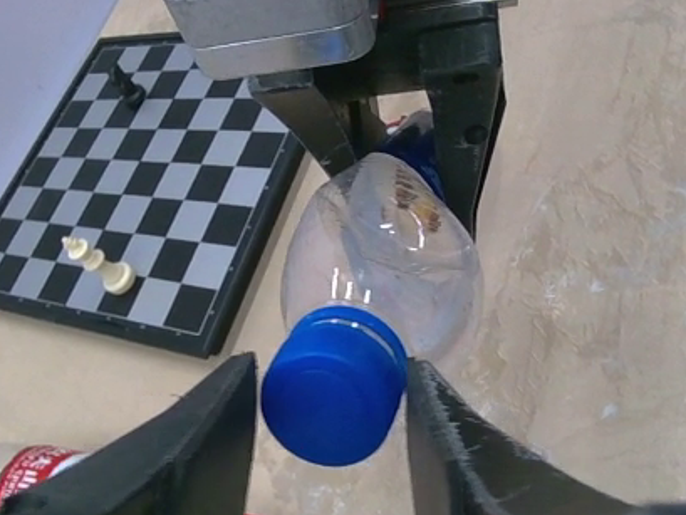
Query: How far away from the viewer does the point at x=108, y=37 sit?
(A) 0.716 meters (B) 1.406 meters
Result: (A)
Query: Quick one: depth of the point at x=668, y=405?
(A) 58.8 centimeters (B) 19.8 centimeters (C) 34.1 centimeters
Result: (C)
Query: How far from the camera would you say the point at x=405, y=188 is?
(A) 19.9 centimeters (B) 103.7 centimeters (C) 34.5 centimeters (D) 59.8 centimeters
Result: (A)
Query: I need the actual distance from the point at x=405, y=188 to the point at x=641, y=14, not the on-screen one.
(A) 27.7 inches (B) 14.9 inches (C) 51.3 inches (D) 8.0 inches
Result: (B)
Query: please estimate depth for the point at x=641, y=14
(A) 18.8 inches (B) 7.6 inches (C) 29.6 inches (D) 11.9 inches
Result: (A)
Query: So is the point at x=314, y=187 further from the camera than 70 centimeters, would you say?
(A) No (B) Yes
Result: (A)
